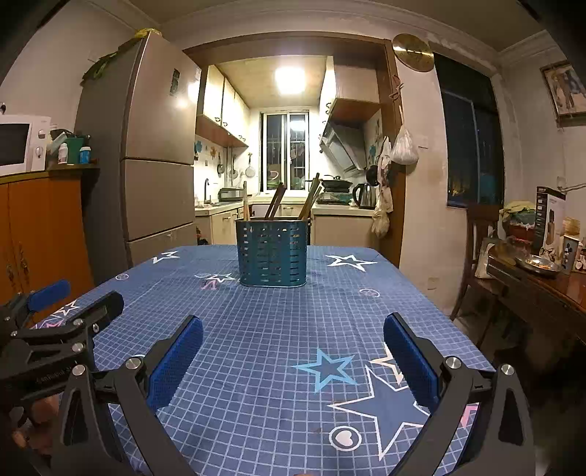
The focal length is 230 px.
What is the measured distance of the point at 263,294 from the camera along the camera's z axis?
0.433 m

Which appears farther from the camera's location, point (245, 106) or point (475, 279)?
point (245, 106)

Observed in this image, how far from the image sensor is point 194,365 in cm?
23.0

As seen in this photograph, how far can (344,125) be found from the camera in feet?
6.617

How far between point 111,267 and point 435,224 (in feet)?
6.299

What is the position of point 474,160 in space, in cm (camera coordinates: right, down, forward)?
(145.7, -70.9, 126.0)

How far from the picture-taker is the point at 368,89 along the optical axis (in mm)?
1364

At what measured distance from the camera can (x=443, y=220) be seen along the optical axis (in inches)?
51.65

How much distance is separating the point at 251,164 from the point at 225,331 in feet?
11.230

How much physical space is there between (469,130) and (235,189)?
292.2cm

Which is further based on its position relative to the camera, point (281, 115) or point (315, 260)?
point (281, 115)

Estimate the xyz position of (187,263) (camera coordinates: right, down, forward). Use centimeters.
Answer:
(-31.4, 4.1, 62.5)

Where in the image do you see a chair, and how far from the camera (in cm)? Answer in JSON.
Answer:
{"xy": [476, 249], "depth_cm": 127.4}

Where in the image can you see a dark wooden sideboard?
(542, 289)

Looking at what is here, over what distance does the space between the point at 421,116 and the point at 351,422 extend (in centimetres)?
165.6

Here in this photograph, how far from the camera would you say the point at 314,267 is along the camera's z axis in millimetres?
592

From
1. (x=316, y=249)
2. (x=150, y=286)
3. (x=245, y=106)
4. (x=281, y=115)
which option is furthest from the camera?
(x=281, y=115)

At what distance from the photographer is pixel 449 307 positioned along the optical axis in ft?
4.819

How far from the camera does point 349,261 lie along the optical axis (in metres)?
0.643
